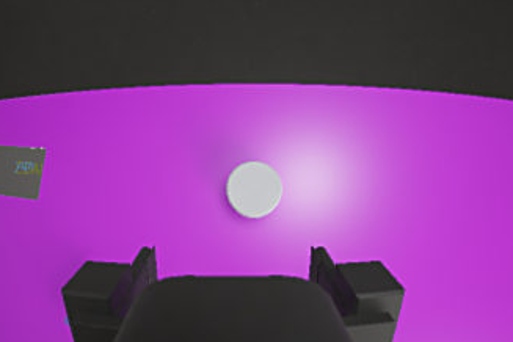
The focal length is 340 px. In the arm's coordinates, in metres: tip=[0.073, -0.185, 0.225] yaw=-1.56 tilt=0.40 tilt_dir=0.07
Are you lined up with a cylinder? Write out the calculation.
Cylinder: pixel (253, 189)
Going straight down, the gripper lands at: (238, 255)
Error right in the picture ≈ 0.013 m
Error up in the picture ≈ 0.055 m
Picture right, in the arm's axes = (cos(yaw), sin(yaw)) = (cos(-1.56), sin(-1.56)) = (0.011, -1.000)
Picture up, in the arm's axes = (-sin(yaw), cos(yaw)) = (1.000, 0.011)
Move = error right × picture right + error up × picture up = 0.013 × (0.011, -1.000) + 0.055 × (1.000, 0.011) = (0.055, -0.012) m
Target = tip + move = (0.073, -0.185) + (0.055, -0.012) = (0.128, -0.197) m
Distance to move = √(0.055² + (-0.012)²) = 0.056 m
Lined up (within 0.02 m)? 0.056 ≥ 0.02, so no
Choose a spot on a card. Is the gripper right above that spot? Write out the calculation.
Card: pixel (13, 171)
Going straight down, the gripper lands at: (238, 255)
Error right in the picture ≈ -0.235 m
Error up in the picture ≈ 0.077 m
Picture right, in the arm's axes = (cos(yaw), sin(yaw)) = (cos(-1.56), sin(-1.56)) = (0.011, -1.000)
Picture up, in the arm's axes = (-sin(yaw), cos(yaw)) = (1.000, 0.011)
Move = error right × picture right + error up × picture up = -0.235 × (0.011, -1.000) + 0.077 × (1.000, 0.011) = (0.074, 0.236) m
Target = tip + move = (0.073, -0.185) + (0.074, 0.236) = (0.147, 0.051) m
Distance to move = √(0.074² + 0.236²) = 0.247 m
Lined up (within 0.02 m)? 0.247 ≥ 0.02, so no
